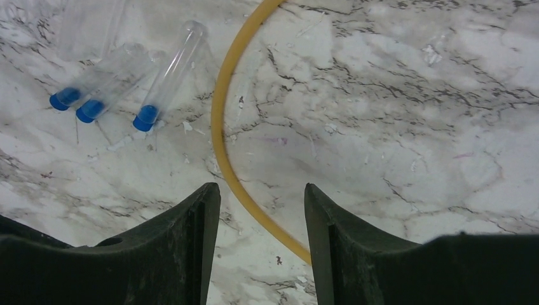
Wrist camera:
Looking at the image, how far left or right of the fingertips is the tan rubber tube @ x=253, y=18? 5 mm left.
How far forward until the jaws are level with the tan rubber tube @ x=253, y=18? Roughly 84 mm.
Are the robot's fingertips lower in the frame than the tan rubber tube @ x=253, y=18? Yes.
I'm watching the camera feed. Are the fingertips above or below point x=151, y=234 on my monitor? Above.
